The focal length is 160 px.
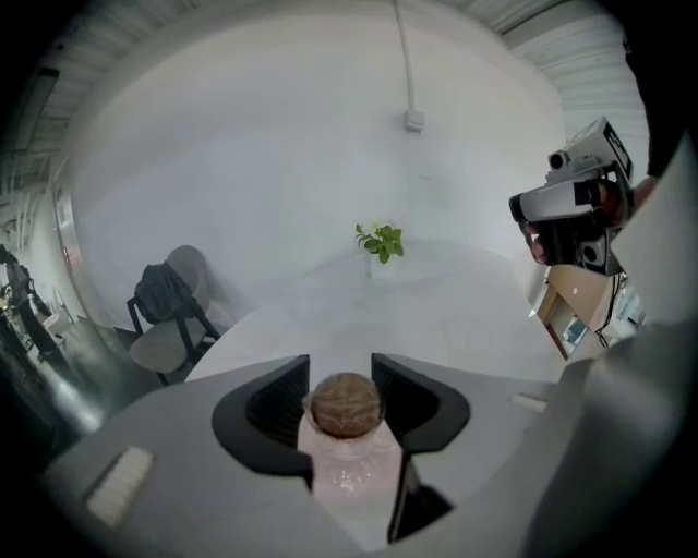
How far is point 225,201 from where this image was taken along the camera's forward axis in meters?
0.65

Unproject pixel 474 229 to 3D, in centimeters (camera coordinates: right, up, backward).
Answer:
(77.7, 28.0, -81.7)

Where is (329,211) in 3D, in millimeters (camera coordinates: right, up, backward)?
(-73, 298, -731)

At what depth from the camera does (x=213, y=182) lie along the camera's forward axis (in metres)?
0.60

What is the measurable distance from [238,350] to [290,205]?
0.66m

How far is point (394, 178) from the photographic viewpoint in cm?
69.2

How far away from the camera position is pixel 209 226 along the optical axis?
0.68 m

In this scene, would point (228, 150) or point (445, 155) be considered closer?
point (228, 150)

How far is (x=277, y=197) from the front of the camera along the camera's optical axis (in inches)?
26.68

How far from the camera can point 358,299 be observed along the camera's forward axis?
34.1cm

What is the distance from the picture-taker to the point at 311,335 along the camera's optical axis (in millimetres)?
255

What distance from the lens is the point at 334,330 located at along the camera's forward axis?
0.864ft

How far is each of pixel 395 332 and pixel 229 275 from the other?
91.0 centimetres

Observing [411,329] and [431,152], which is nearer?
[411,329]

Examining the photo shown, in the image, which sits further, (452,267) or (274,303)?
(452,267)

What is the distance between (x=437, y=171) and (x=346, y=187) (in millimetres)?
485

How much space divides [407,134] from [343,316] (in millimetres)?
864
